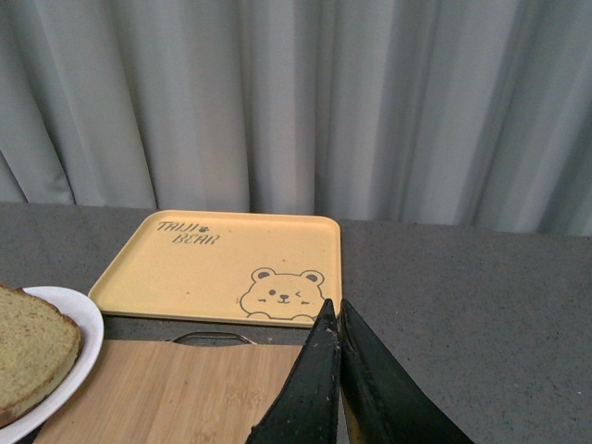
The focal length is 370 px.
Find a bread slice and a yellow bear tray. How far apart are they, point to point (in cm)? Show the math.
Bread slice: at (40, 338), depth ≈ 33.6 cm
Yellow bear tray: at (202, 265), depth ≈ 51.7 cm
Gap in the image plane ≈ 11.4 cm
Depth gap = 51.7 - 33.6 = 18.1 cm
Straight-line distance = √(gap in the image plane² + depth gap²) = √(11.4² + 18.1²) = 21.4 cm
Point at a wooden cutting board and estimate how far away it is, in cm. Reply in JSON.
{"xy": [149, 392], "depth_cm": 33.8}
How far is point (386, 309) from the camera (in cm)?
44.7
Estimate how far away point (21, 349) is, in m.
0.324
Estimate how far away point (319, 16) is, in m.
0.485
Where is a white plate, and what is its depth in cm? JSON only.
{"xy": [72, 302], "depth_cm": 40.7}
